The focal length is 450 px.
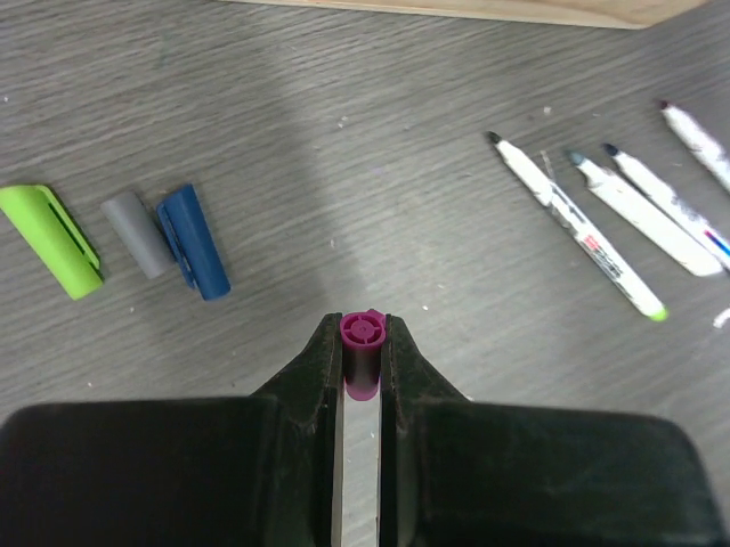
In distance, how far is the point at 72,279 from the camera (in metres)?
0.15

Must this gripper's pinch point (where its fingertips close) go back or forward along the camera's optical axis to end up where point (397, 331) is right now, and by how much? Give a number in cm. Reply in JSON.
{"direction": "back", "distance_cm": 2.4}

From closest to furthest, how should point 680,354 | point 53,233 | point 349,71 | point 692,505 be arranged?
point 692,505 → point 53,233 → point 349,71 → point 680,354

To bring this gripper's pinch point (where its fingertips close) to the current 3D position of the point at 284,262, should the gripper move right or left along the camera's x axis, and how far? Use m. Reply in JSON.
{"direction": "left", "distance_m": 0.030}

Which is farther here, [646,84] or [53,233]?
[646,84]

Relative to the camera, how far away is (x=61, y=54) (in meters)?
0.15

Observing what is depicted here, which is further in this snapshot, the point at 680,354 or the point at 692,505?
the point at 680,354

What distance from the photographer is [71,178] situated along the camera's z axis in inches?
6.08

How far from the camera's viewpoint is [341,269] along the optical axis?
186 mm

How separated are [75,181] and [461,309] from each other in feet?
0.53

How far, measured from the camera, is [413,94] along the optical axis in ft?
0.59

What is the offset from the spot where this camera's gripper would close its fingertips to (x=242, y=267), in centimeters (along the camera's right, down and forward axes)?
(-4.6, -2.0, 2.6)

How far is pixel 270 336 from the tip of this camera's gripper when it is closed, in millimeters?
50

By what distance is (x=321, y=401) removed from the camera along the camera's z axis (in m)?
0.08

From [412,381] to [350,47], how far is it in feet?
0.45

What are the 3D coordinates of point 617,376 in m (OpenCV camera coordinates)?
(0.134, 0.054, 0.236)

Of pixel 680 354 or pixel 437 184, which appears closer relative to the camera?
pixel 437 184

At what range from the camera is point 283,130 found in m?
0.17

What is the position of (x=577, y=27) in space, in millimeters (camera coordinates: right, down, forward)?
(94, -109, 195)

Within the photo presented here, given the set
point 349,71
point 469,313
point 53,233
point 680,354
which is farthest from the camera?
point 680,354

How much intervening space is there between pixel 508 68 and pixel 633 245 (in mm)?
110

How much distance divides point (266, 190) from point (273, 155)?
1.4 cm

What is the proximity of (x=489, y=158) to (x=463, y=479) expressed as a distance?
18.2 centimetres

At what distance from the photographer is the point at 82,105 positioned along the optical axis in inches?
5.96

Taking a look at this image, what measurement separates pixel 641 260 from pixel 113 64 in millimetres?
248

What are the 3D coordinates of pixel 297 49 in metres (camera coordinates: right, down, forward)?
(-0.026, -0.084, 0.166)

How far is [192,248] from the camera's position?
0.16 m
